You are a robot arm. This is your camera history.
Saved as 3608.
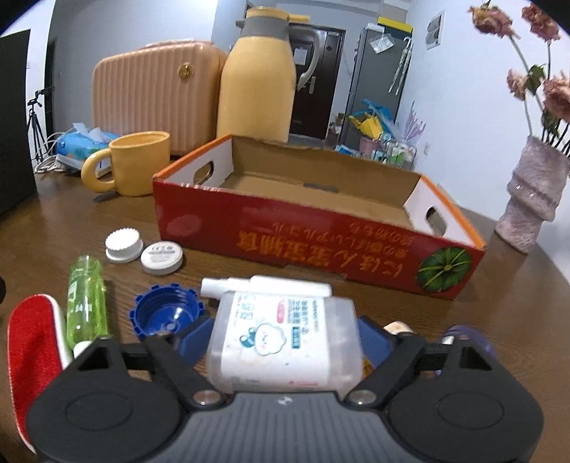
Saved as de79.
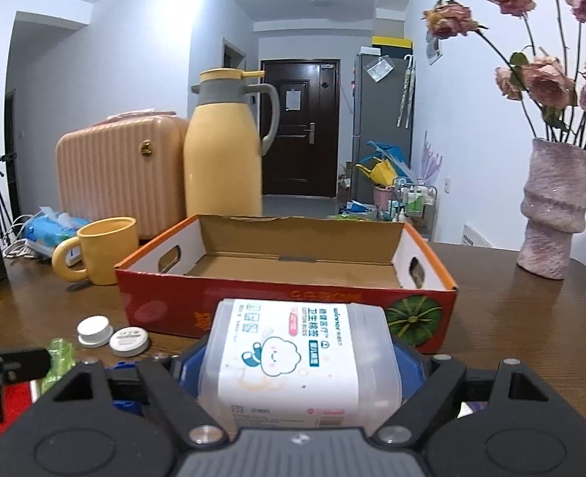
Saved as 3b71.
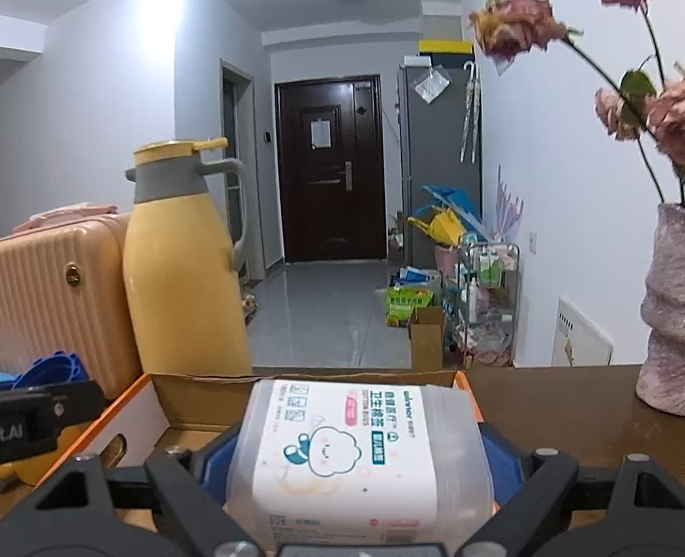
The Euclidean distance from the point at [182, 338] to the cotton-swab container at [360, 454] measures 0.388 m.
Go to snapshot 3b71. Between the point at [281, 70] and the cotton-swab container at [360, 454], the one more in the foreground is the cotton-swab container at [360, 454].
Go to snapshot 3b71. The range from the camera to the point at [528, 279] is 1.776 m.
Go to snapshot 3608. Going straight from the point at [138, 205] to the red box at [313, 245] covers 0.249 m.
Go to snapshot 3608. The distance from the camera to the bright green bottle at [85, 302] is 0.145 m.
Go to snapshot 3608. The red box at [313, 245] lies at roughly 0.233 m from the camera.
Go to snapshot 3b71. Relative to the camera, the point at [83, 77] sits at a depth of 2.503 m.
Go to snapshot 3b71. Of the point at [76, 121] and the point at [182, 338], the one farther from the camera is the point at [76, 121].
